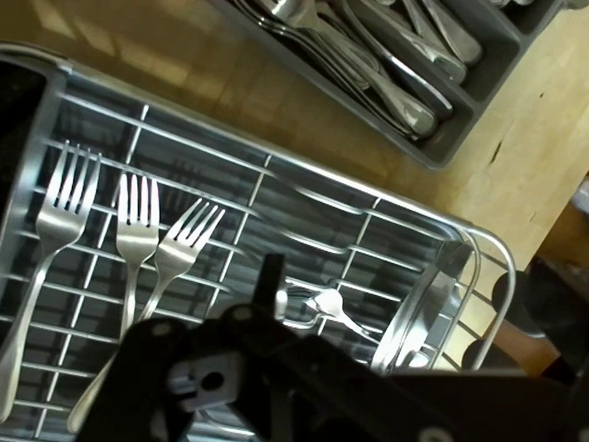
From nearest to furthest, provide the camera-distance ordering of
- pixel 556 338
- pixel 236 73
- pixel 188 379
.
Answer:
pixel 188 379 → pixel 556 338 → pixel 236 73

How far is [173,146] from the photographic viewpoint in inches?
12.32

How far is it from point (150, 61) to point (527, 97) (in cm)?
32.8

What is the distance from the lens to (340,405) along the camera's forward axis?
7.8cm

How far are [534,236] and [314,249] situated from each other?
9.57 inches

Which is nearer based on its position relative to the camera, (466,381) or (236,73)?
(466,381)

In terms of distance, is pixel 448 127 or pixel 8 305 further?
pixel 448 127

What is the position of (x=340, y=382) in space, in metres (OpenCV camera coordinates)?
(0.009, 0.030, 0.084)

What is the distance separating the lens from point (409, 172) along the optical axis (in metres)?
0.40

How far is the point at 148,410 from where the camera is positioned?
8.4 cm

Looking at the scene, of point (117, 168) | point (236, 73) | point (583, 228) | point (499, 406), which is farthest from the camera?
point (583, 228)

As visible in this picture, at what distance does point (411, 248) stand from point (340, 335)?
95mm

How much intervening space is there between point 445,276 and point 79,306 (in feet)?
0.93

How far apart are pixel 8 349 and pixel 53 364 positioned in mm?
32

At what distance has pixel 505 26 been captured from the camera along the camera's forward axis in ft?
1.11

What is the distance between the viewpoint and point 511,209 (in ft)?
1.42

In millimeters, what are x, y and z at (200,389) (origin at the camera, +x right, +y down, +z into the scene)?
(-23, 42, 114)

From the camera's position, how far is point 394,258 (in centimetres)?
36.8

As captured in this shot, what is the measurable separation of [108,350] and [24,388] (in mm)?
63

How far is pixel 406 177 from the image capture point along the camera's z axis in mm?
401

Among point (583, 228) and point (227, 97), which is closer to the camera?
point (227, 97)

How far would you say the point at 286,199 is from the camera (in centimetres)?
34.6

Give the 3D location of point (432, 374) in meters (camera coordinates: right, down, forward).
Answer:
(0.030, 0.033, 0.095)
